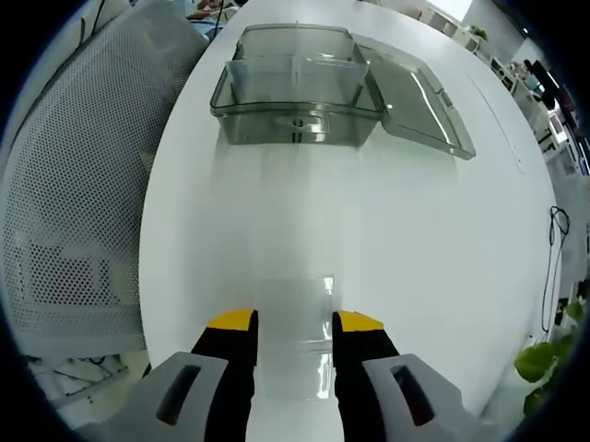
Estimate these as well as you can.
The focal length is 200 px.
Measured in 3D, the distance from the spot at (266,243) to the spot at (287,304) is 4.3 cm.
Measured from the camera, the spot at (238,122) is 11.1 cm away.
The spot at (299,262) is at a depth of 12.7 cm.
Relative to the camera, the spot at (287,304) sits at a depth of 12.1 cm.
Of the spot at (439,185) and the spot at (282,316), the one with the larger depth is the spot at (439,185).
